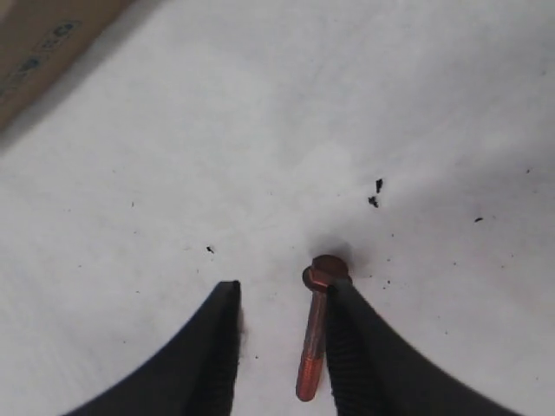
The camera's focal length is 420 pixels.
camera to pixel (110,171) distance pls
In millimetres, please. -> Approximately 206mm
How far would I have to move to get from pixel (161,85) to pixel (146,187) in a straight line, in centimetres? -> Approximately 4.9cm
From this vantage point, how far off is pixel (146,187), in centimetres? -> Approximately 20.2cm
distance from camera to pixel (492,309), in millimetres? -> Approximately 169mm
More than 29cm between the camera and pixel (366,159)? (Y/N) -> N
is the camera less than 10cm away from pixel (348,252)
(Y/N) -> N
